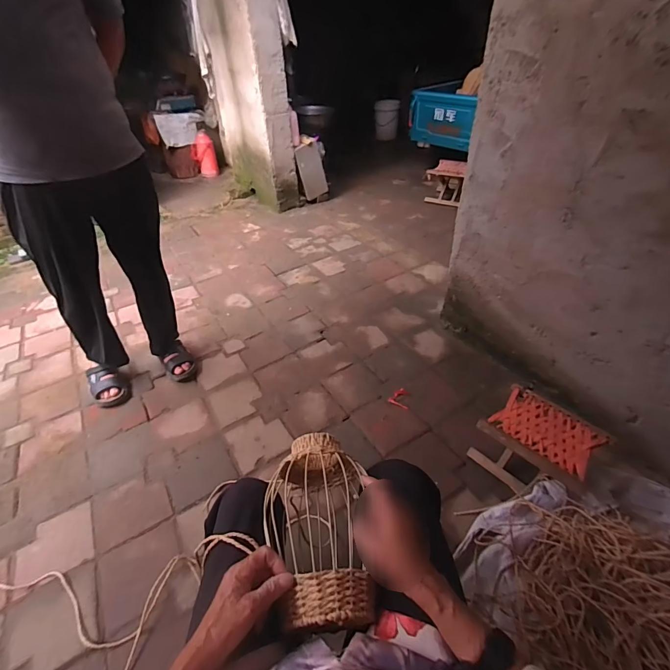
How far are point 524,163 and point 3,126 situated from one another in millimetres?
1352

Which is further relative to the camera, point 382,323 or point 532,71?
point 382,323

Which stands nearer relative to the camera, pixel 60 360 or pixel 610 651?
pixel 610 651

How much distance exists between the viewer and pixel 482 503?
1.059m

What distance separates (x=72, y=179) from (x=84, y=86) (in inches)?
9.15

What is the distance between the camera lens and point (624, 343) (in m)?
1.051

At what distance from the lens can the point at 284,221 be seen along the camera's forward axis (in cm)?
277.1

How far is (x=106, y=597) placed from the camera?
0.904 metres

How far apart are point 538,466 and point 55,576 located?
1.309 meters

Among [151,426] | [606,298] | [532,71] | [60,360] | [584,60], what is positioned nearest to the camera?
[584,60]

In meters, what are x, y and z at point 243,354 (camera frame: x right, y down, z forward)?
(-0.411, 0.087, 1.622)

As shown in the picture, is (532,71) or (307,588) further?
(532,71)

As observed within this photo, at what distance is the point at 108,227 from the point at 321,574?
1.179 meters

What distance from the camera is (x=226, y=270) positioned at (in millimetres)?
2213

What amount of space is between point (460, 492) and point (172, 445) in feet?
3.146

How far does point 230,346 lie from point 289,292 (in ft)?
1.611

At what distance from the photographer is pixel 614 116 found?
846 mm

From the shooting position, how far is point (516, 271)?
126.6 centimetres

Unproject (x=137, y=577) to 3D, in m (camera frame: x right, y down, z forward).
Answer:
(-0.509, 0.625, 0.935)

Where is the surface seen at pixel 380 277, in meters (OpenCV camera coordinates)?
(0.262, -0.329, 2.071)

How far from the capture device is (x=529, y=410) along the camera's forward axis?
42.99 inches

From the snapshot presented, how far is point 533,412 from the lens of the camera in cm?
108.3

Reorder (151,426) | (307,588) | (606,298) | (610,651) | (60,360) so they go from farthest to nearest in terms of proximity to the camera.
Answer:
1. (60,360)
2. (151,426)
3. (606,298)
4. (610,651)
5. (307,588)
